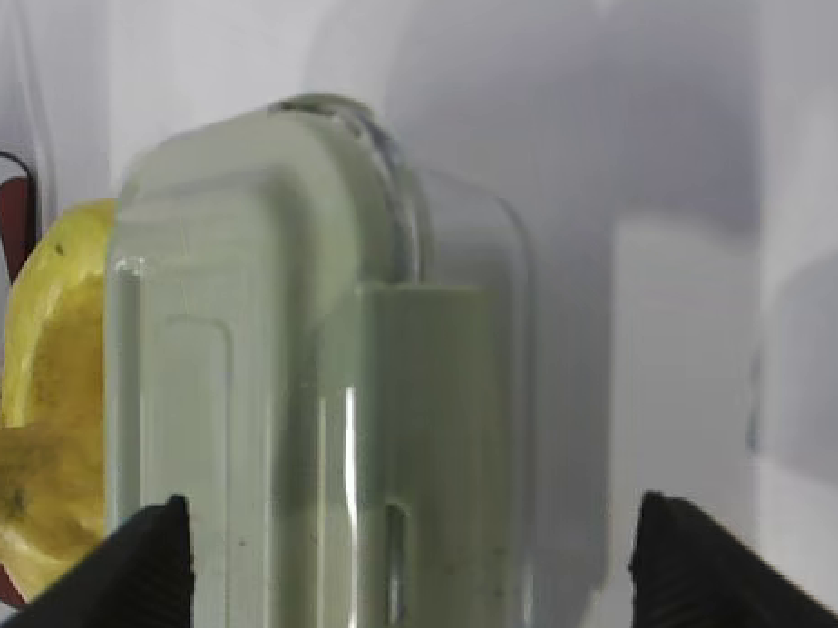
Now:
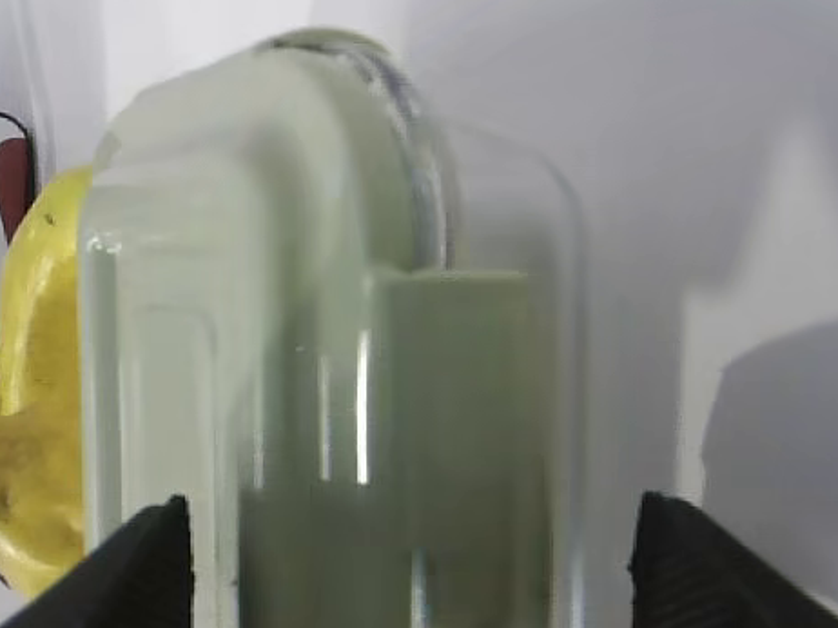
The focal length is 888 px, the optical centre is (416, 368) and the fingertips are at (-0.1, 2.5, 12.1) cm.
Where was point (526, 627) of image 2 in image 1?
[483, 575]
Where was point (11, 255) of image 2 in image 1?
[20, 283]
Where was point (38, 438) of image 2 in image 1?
[51, 445]
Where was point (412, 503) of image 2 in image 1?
[392, 473]
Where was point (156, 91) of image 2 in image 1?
[179, 140]
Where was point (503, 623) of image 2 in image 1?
[464, 568]
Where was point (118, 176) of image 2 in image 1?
[143, 211]
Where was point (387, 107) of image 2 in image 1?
[373, 157]
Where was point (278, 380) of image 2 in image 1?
[284, 378]
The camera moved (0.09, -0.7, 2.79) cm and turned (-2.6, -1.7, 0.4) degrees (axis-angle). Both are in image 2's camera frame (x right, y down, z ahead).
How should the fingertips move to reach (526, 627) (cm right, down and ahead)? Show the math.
In image 1: (483, 575)
Lens distortion: small
Without the rotation = (483, 575) rotated by (2.6, 1.7, -0.4) degrees = (510, 533)
Shift in y = 533 - 627 = -94 px
Pixels from centre = 533 - 368 = 165 px
Depth = (focal length * move down - pixels from centre * move ahead) / shift = (888 * (-0.7) - 165 * 2.79) / (-94) = (-621.6 - 460.35) / (-94) = -1081.95 / (-94) = 11.5 cm
Right of the camera = (x - centre x) * depth / focal length = (526 - 416) * 11.5 / 888 = 1.4 cm
Down from the camera = (y - centre y) * depth / focal length = (627 - 368) * 11.5 / 888 = 3.4 cm
Offset = (right, down, depth) - fingertips = (1.4, 3.4, 11.5) - (-0.1, 2.5, 12.1) = (1.5, 0.9, -0.6) cm
If I closed now, would that point be between the fingertips? yes
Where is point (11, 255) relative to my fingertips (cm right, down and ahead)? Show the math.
In image 1: (20, 283)
Lens distortion: small
Without the rotation = (20, 283) rotated by (2.6, 1.7, -0.4) degrees = (48, 246)
Shift in x = 48 - 11 = 37 px
Pixels from centre = 48 - 416 = -368 px
Depth = (focal length * move right - pixels from centre * move ahead) / shift = (888 * 0.09 - (-368) * 2.79) / 37 = (79.92 - (-1026.72)) / 37 = 1106.64 / 37 = 29.9 cm
Right of the camera ≈ -13.5 cm
Down from the camera ≈ -3.8 cm
Offset = (right, down, depth) - fingertips = (-13.5, -3.8, 29.9) - (-0.1, 2.5, 12.1) = (-13.4, -6.3, 17.8) cm
If I closed now, would that point be between the fingertips? no
